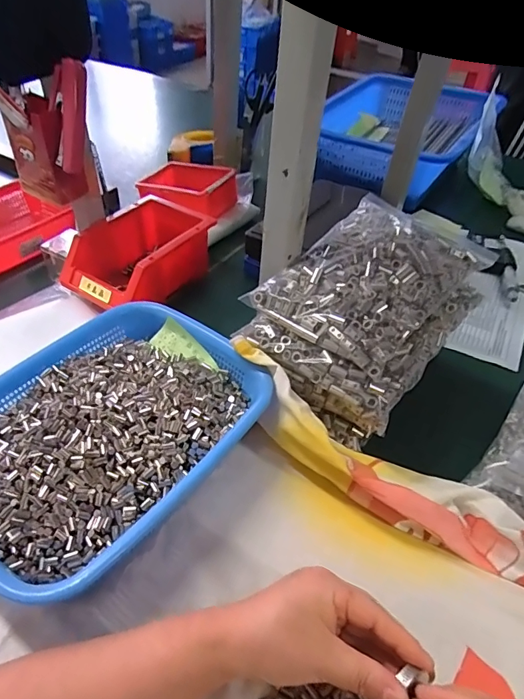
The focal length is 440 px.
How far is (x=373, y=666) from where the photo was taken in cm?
24.8

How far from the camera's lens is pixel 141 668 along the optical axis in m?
0.24

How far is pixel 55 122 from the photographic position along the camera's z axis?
0.48 m

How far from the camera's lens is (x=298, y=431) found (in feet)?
1.26

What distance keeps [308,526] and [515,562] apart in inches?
6.59

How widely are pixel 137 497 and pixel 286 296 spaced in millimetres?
223

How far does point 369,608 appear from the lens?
26.7cm

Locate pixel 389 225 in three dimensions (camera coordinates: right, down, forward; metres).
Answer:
(0.126, -0.121, 0.486)

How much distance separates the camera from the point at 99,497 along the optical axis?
1.081ft

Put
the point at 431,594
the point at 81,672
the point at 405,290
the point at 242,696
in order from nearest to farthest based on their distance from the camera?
1. the point at 81,672
2. the point at 242,696
3. the point at 431,594
4. the point at 405,290

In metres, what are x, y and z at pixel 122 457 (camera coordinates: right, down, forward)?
(-0.116, 0.091, 0.352)

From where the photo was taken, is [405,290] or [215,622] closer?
[215,622]

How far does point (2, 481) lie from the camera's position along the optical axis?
329 millimetres

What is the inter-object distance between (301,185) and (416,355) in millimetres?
180

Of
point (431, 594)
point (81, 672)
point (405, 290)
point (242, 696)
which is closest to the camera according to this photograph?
point (81, 672)

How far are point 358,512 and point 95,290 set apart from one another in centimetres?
40.1

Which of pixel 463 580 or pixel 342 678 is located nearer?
pixel 342 678

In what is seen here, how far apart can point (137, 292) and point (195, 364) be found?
0.14m

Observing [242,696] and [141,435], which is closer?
[242,696]

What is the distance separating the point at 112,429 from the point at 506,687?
1.157ft

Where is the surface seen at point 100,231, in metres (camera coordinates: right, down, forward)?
(-0.218, -0.155, 0.594)

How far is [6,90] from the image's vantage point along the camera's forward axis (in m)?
0.48

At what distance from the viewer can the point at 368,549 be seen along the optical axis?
37.7 centimetres
